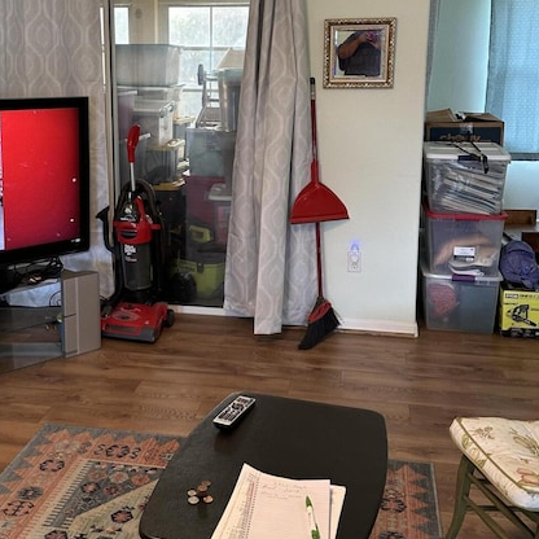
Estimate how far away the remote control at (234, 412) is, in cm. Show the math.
Edges: (218, 430), (252, 396)
Real size parallel to the image plane ~ 12.2 cm
Size in pixels = sqrt((252 - 218)**2 + (430 - 396)**2) = 48 px
Focal length ~ 720 px
Distance from the camera = focal length * real size / size in pixels = 720 * 12.2 / 48 = 183.0 cm
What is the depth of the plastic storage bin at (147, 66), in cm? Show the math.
Edges: (115, 66), (180, 66)
Real size parallel to the image plane ~ 34.4 cm
Size in pixels = 180 - 115 = 65 px
Distance from the camera = focal length * real size / size in pixels = 720 * 34.4 / 65 = 381.0 cm
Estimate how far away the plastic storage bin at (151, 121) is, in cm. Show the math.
Edges: (154, 99), (154, 145)
Real size parallel to the image plane ~ 25.0 cm
Size in pixels = 145 - 99 = 46 px
Distance from the camera = focal length * real size / size in pixels = 720 * 25.0 / 46 = 391.3 cm
